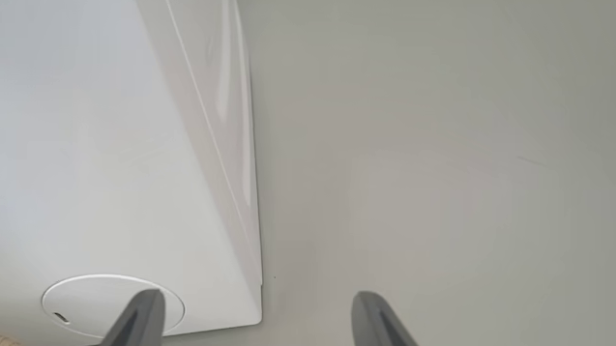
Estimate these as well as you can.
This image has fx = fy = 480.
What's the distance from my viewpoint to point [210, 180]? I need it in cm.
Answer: About 25.0 centimetres.
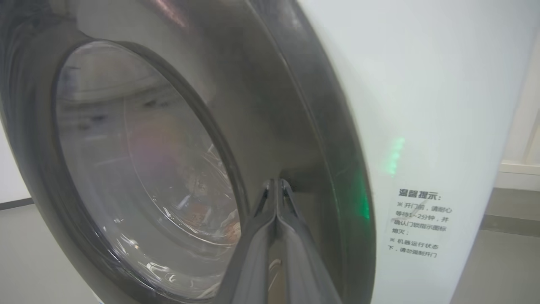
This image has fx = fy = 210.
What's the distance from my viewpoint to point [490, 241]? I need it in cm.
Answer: About 70.3 centimetres.
